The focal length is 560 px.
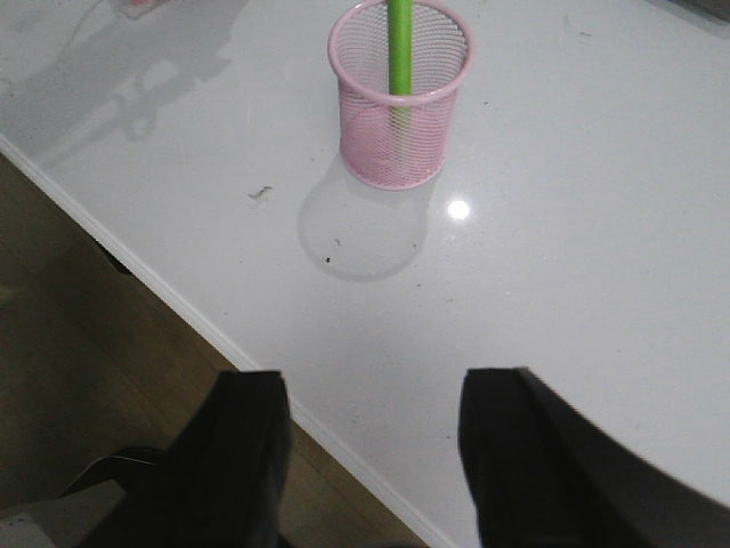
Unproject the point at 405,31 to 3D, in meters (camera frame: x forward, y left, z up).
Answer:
(0.356, -0.028, 0.144)

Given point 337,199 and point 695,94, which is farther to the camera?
point 695,94

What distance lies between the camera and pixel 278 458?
0.335ft

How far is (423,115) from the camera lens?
342mm

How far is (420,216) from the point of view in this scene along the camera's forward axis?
40.4 cm

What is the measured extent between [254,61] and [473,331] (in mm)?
287

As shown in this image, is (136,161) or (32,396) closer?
(136,161)

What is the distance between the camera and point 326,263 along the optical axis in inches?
15.24

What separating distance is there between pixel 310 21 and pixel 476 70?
0.493 ft

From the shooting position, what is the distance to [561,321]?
369 millimetres

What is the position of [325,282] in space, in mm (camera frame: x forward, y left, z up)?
(381, 24, -15)

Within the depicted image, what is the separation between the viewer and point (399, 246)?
15.48 inches

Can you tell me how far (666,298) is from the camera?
1.234 ft

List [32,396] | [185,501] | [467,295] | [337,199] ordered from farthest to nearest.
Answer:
1. [32,396]
2. [337,199]
3. [467,295]
4. [185,501]

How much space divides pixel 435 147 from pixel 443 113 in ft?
0.118

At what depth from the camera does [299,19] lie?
49.3 cm

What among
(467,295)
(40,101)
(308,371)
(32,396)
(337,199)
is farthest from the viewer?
(32,396)

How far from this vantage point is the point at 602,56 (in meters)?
0.473

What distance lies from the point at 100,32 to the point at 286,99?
0.584 ft

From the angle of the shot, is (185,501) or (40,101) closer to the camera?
(185,501)

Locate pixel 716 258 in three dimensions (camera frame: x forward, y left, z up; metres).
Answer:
(0.389, -0.244, 0.002)

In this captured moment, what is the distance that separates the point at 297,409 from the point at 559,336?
0.173m

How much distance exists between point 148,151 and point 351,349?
0.220 metres
